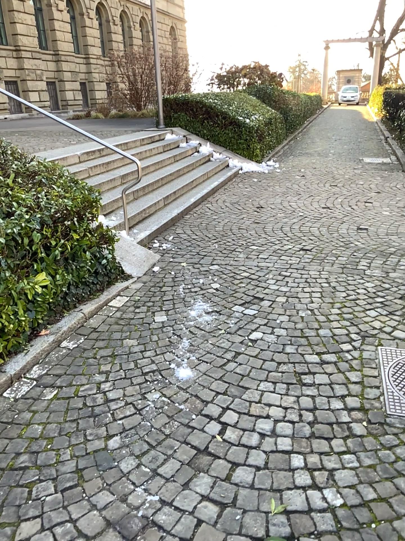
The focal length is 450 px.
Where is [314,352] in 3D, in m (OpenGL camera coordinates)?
(0.74, -0.58, -2.94)

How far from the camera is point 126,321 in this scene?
349cm

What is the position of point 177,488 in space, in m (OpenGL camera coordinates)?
(-0.11, -0.98, -1.96)

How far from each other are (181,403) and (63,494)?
771 millimetres

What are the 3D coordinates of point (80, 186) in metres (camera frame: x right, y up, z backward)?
(-1.09, 0.71, -4.01)

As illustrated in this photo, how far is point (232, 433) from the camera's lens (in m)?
2.26

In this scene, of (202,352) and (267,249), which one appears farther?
(267,249)

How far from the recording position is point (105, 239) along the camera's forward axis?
160 inches

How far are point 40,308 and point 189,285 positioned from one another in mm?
1395

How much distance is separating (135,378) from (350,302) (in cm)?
187

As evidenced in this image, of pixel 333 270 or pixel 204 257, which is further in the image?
pixel 204 257

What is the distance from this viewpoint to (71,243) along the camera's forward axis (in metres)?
3.61

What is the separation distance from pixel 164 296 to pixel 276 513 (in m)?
2.30

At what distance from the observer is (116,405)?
8.28 ft

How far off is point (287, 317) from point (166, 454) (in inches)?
63.5

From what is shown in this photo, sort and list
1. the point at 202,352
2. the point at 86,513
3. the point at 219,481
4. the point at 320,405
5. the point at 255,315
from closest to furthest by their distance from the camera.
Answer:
the point at 86,513
the point at 219,481
the point at 320,405
the point at 202,352
the point at 255,315

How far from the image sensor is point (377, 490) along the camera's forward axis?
6.28 feet

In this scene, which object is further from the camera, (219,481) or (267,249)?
(267,249)

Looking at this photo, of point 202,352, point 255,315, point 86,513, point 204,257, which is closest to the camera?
point 86,513

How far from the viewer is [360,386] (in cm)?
259

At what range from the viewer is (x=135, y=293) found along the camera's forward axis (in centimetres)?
397

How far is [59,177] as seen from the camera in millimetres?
3994

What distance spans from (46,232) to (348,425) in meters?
2.47
